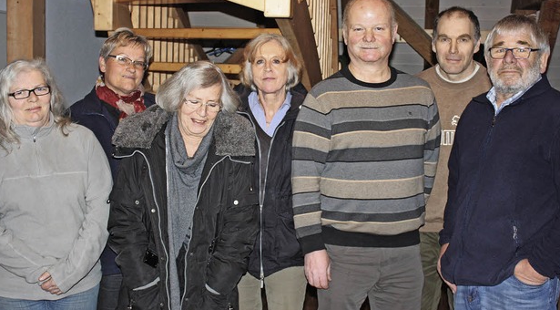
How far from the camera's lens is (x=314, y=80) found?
397 cm

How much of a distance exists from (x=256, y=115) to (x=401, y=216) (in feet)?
2.47

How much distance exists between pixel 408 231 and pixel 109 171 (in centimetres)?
121

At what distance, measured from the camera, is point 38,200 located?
2.35m

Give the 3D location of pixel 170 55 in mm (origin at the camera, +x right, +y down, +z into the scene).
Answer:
(-868, -792, 4955)

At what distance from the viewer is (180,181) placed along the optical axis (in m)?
2.38

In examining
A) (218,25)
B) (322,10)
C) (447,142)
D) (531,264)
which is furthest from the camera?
(218,25)

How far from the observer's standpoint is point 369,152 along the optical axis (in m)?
2.35

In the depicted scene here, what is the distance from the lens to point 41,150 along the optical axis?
2.39 metres

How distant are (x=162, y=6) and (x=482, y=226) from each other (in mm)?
3353

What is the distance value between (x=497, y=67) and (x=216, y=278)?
1.28 meters

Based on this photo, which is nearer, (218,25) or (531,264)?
(531,264)

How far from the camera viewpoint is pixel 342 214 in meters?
2.38

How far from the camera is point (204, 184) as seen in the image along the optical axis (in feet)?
7.67

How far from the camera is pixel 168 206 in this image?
2.32 m

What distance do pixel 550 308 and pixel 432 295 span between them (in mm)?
765

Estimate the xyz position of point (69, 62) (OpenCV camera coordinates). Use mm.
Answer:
(-1732, -761, 5141)

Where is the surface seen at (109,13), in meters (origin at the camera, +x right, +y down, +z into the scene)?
(-1.04, -0.87, 3.83)

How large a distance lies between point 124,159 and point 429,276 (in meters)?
1.46

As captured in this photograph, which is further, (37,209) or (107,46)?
(107,46)

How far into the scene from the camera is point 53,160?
7.85 feet

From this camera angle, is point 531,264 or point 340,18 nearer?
point 531,264

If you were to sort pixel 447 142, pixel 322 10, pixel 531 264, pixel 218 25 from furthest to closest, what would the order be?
pixel 218 25 → pixel 322 10 → pixel 447 142 → pixel 531 264
